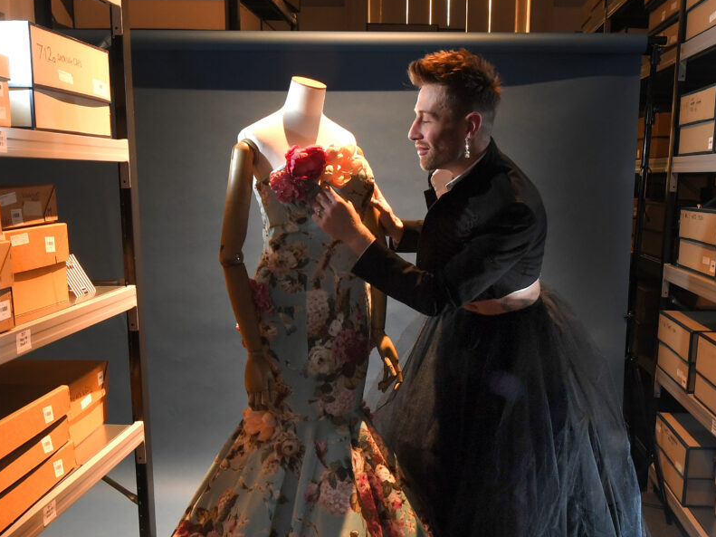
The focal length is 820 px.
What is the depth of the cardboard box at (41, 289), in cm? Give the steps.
Endpoints: (13, 299), (68, 286)
True span ~ 14.4 cm
Span in the image = sqrt((68 - 13)**2 + (299 - 286)**2) = 57 px
Depth = focal length * true span / span in the image = 820 * 14.4 / 57 = 207.2 cm
